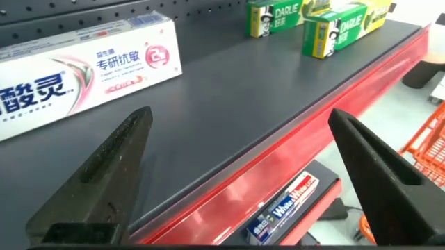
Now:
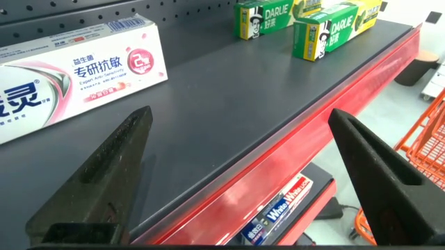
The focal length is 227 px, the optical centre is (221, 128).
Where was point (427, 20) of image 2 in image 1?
[437, 22]
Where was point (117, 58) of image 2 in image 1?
[136, 52]
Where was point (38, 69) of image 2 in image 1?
[65, 61]
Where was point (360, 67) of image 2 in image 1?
[368, 64]
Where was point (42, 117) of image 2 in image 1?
[66, 106]
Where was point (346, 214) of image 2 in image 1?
[351, 215]
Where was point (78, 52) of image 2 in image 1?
[101, 46]
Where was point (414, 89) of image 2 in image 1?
[422, 92]
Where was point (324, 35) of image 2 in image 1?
[333, 34]
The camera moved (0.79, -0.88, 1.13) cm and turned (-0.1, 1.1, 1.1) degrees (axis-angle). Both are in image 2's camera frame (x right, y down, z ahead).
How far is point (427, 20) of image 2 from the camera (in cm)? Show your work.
Same point in image 1: (437, 22)
Lens distortion: small
Without the rotation = (437, 22) rotated by (0.1, -1.1, -1.1) degrees = (427, 19)
Shift in y = 19 - 20 = -1 px, too small to triangulate
Depth ≈ 180.2 cm
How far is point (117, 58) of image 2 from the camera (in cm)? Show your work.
Same point in image 1: (136, 52)
Lens distortion: small
Without the rotation = (136, 52) rotated by (0.1, -1.1, -1.1) degrees = (129, 53)
Shift in x = 129 - 117 = 12 px
Pixels from centre = 129 - 221 = -92 px
Depth = (focal length * move right - pixels from centre * move ahead) / shift = (227 * 0.79 - (-92) * 1.13) / 12 = (179.33 - (-103.96)) / 12 = 283.29 / 12 = 23.6 cm
